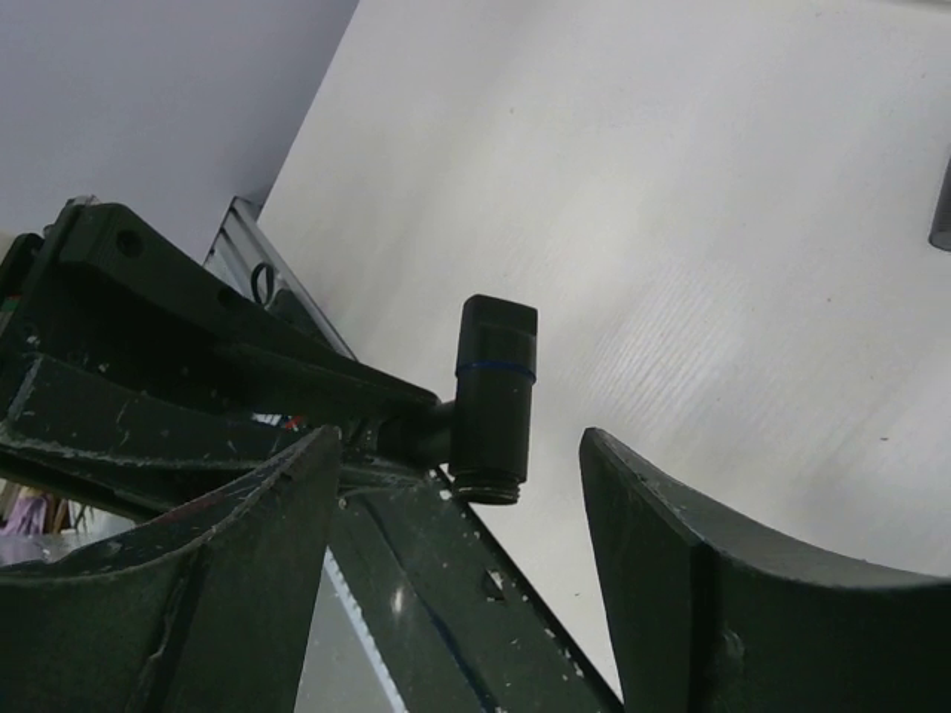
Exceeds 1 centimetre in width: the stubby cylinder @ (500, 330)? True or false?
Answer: True.
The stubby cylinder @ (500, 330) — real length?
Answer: 6.2 centimetres.
